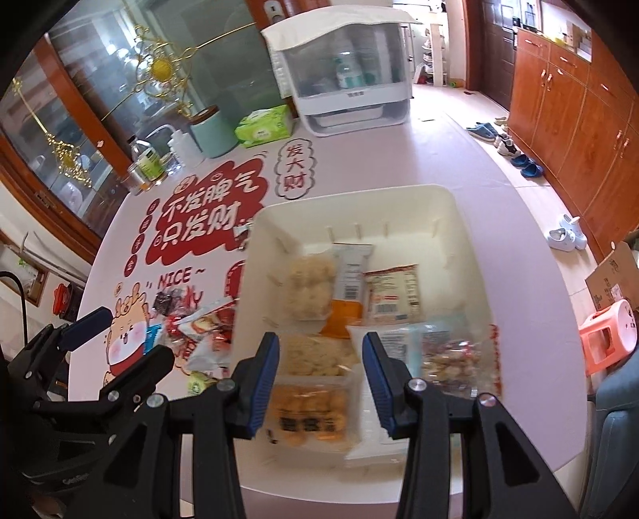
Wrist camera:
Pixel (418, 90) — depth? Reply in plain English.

Somewhere near 1942 millimetres.

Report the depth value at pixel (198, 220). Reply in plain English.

It's 455 millimetres away.

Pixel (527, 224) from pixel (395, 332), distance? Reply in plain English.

300 millimetres or so.

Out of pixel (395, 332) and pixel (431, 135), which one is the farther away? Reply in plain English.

Pixel (431, 135), it's more distant.

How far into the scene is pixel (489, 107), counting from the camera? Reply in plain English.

It's 1593 millimetres away.

